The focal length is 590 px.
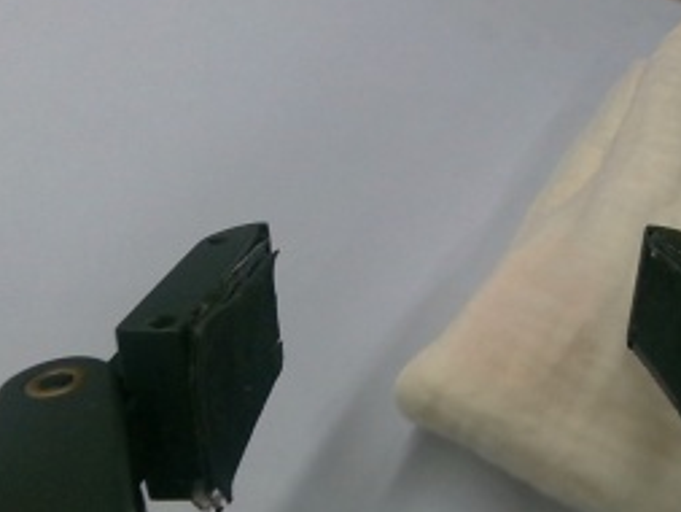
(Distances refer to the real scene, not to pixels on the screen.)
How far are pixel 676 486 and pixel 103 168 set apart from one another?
0.183 meters

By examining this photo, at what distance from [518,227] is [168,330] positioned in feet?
0.409

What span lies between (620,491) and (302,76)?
0.173 meters

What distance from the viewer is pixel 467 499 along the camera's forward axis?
0.427 ft

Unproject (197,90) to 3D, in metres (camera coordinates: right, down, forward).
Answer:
(-0.049, -0.058, 0.218)

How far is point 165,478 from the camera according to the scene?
0.079 metres

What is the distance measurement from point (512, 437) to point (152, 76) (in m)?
0.179

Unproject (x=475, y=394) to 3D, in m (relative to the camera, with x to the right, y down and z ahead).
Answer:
(0.029, 0.030, 0.124)

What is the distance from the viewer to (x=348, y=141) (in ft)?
0.650

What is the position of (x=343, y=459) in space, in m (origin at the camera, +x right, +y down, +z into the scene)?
(0.001, 0.048, 0.138)

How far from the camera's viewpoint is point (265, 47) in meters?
0.230

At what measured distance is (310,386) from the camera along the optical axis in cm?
15.0

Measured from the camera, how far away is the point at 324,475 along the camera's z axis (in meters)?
0.137

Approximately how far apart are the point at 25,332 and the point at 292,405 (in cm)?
7.5

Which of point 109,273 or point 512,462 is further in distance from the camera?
point 109,273

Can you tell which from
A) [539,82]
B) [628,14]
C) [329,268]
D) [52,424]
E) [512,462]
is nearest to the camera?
[52,424]

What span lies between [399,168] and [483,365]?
0.087 metres

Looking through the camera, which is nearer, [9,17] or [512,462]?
[512,462]

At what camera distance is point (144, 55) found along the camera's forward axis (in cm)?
23.1

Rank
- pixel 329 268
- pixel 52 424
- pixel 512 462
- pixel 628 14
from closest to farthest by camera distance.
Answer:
pixel 52 424 → pixel 512 462 → pixel 329 268 → pixel 628 14

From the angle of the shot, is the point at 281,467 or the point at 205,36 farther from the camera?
the point at 205,36

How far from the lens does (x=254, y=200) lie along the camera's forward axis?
0.186m

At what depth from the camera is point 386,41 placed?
0.228 m
